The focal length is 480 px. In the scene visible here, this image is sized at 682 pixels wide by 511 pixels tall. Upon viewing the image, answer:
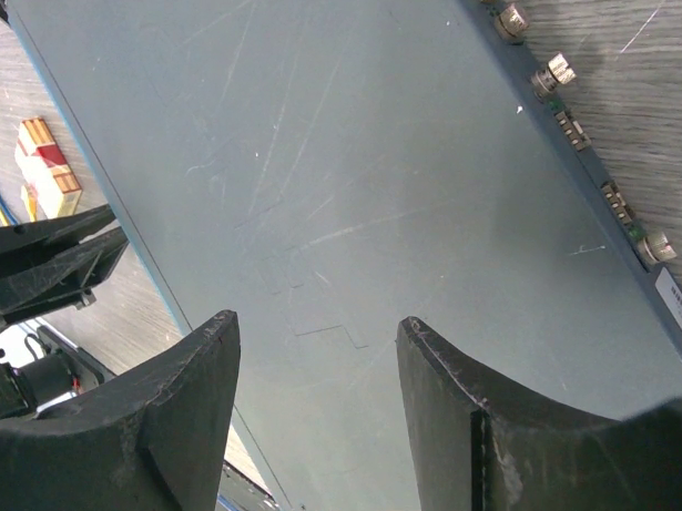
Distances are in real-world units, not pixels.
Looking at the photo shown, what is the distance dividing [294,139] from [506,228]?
0.102 m

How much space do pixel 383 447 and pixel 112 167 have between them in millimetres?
257

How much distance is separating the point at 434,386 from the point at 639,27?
146 millimetres

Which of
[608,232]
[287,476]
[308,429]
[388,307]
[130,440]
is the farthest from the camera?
[287,476]

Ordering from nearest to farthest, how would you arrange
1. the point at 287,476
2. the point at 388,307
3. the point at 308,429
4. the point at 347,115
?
1. the point at 347,115
2. the point at 388,307
3. the point at 308,429
4. the point at 287,476

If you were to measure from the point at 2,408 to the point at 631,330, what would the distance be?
689mm

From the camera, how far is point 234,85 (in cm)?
23.1

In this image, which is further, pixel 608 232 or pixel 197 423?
pixel 608 232

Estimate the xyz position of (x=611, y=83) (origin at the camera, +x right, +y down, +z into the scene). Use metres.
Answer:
(0.096, -0.061, 0.172)

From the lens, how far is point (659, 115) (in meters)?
0.167

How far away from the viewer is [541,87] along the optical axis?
167 millimetres

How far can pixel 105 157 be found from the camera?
1.093 ft

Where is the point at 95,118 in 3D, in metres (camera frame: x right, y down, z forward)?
(-0.168, -0.094, 0.323)

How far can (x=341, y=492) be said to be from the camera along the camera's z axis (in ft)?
0.932

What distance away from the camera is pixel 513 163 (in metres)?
0.160

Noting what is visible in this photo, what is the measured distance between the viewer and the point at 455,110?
0.167 metres

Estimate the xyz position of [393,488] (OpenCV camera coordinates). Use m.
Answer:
(0.028, 0.124, 0.253)

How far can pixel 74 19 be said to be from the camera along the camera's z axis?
11.81 inches

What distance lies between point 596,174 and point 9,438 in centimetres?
18.0

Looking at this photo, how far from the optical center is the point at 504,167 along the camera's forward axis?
16.3cm

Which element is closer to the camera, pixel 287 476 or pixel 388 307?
pixel 388 307

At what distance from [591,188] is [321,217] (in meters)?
0.113

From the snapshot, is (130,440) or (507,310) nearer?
(130,440)
